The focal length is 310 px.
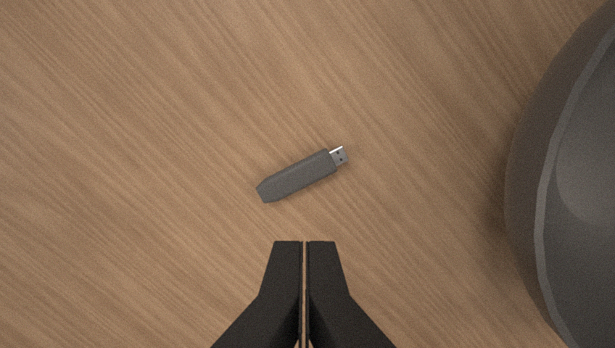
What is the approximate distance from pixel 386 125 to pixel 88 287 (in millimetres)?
166

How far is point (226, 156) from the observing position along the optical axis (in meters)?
0.144

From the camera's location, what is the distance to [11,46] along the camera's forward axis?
0.130 metres

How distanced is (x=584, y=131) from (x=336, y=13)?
0.130 meters

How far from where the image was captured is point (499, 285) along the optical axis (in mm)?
168

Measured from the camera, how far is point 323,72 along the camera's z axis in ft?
0.456

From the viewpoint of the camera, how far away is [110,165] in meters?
0.142

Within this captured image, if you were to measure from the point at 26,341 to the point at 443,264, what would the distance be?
0.717 feet

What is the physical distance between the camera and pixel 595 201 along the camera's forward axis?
156mm

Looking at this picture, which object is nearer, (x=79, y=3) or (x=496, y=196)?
(x=79, y=3)

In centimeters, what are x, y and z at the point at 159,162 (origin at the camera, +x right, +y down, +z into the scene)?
(-6.8, -0.6, 14.3)

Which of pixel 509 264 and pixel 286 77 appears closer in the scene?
pixel 286 77

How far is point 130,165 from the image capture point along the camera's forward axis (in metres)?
0.143

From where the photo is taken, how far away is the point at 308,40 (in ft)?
0.445

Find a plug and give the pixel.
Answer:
(301,174)

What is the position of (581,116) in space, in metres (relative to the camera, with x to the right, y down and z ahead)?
(0.129, -0.027, 0.146)

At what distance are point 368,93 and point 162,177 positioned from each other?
103mm
